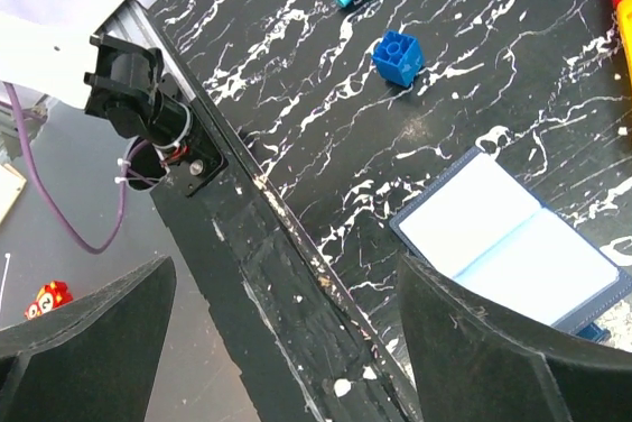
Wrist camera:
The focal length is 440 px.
Is the width of the small blue cube at [398, 58] under 30 millimeters? no
Where the card holder at [481, 229] currently is, that's where the small blue cube at [398, 58] should go; what's the move in the camera's left/right, up/down and forward/back directions? right: 54 millimeters, down: 160 millimeters and back: 58 millimeters
